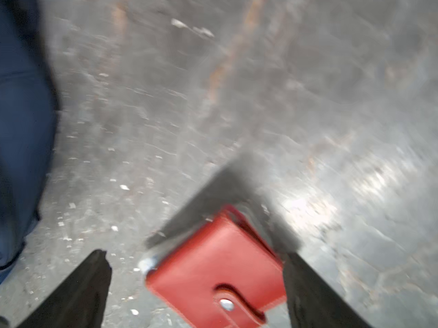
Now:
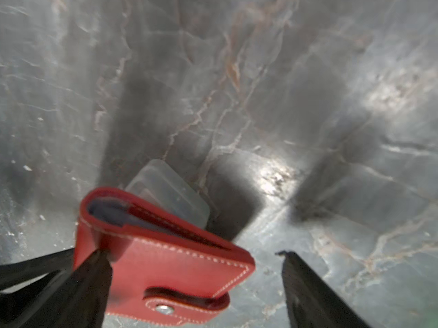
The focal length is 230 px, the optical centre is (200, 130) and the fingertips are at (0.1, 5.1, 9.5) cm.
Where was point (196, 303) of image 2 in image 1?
[249, 308]
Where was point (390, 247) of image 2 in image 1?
[385, 282]
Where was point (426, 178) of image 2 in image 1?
[407, 241]
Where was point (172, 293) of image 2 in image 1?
[236, 292]
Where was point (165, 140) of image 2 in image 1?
[253, 190]
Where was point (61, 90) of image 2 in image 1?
[187, 144]
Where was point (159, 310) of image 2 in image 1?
[225, 304]
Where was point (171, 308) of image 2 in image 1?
[233, 305]
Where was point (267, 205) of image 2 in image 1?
[313, 244]
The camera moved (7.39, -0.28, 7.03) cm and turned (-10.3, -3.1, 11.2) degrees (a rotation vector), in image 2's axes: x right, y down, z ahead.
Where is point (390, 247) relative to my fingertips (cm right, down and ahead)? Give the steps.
Same point in image 1: (385, 282)
Lens distortion: small, but non-square pixels can throw off triangulation
Depth by eye ≈ 9.3 cm
Right of the camera ≈ 7.8 cm
Down from the camera ≈ 4.5 cm
From the fingertips = (right, down, depth) - fingertips = (7.8, 4.5, 9.3) - (0.1, 5.1, 9.5) = (7.7, -0.6, -0.2) cm
Between the fingers? no
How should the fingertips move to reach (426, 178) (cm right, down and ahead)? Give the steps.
Same point in image 1: (407, 241)
Lens distortion: small, but non-square pixels can throw off triangulation
Depth by eye ≈ 7.9 cm
Right of the camera ≈ 7.8 cm
Down from the camera ≈ 1.5 cm
From the fingertips = (right, down, depth) - fingertips = (7.8, 1.5, 7.9) - (0.1, 5.1, 9.5) = (7.7, -3.6, -1.6) cm
Between the fingers? no
